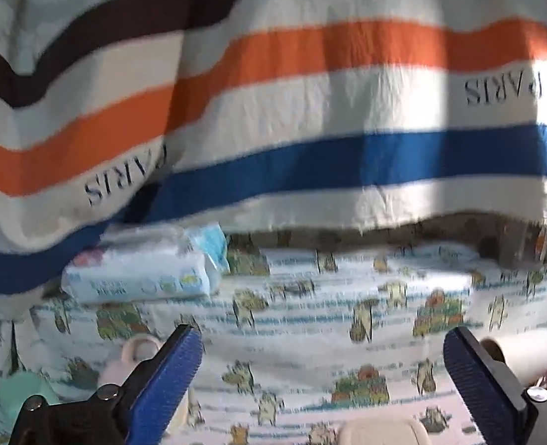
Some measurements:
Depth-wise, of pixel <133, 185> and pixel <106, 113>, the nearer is pixel <106, 113>.
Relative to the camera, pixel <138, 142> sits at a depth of 33.7 cm.
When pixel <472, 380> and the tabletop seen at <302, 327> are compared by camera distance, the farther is the tabletop seen at <302, 327>.
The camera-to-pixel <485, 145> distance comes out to 31.3 cm.
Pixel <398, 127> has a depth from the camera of 30.9 cm.
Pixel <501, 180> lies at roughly 30.1 cm from the camera.
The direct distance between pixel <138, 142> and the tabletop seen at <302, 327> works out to 28.8 cm.
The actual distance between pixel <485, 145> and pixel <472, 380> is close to 34.8 cm.
